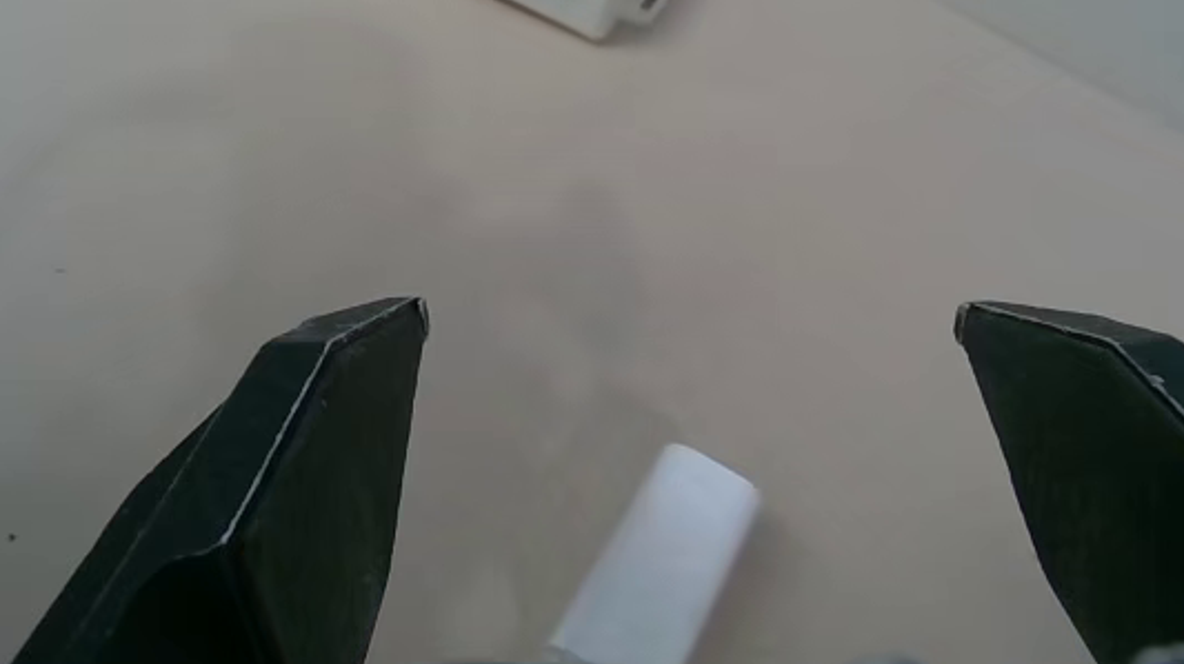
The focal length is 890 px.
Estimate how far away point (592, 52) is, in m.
0.306
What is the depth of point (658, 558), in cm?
19.9
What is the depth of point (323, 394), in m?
0.070
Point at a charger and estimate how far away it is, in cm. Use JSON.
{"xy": [658, 576], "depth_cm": 19.6}
